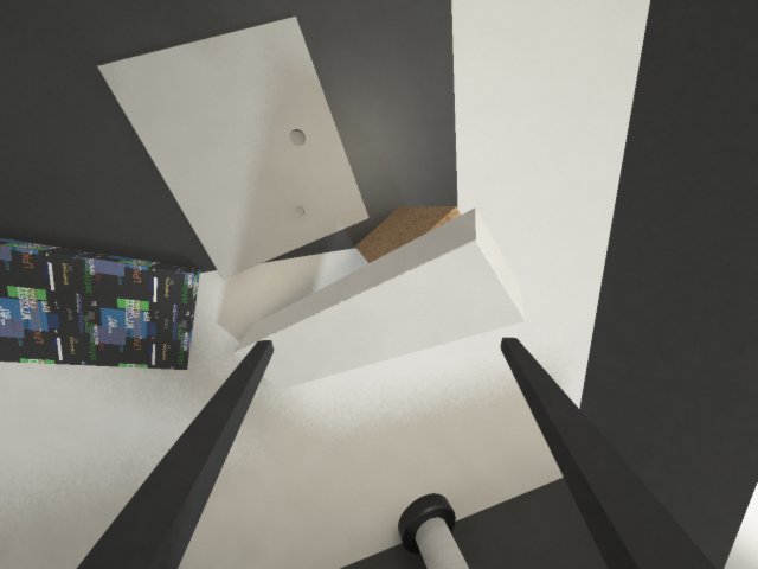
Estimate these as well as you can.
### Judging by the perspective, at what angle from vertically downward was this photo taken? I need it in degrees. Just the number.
23

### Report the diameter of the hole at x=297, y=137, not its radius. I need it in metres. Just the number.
0.014

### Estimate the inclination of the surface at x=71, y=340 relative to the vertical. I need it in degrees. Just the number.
79

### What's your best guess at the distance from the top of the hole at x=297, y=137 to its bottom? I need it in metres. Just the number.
0.006

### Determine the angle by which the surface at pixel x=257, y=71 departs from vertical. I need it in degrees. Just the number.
90

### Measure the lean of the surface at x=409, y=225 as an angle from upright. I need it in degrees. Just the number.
0

